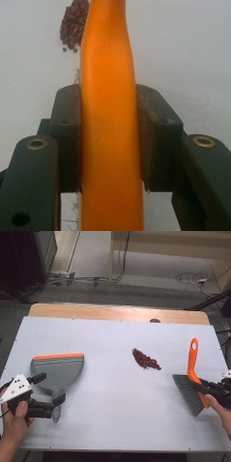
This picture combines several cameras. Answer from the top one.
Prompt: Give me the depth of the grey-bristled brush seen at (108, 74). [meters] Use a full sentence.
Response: The distance from the camera to the grey-bristled brush seen at (108, 74) is 0.080 meters.

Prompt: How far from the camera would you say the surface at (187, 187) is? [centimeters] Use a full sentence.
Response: Along the camera's viewing axis, the surface at (187, 187) is 7.3 centimeters out.

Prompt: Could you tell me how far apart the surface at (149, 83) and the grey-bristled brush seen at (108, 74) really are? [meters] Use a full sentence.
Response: distance from the surface at (149, 83) to the grey-bristled brush seen at (108, 74) is roughly 0.145 meters

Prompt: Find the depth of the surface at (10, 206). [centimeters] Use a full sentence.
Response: The estimated depth of the surface at (10, 206) from the camera is 5.0 centimeters.

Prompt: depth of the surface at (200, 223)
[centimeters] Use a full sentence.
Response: The estimated depth of the surface at (200, 223) from the camera is 6.6 centimeters.

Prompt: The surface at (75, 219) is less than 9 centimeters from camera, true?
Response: nope

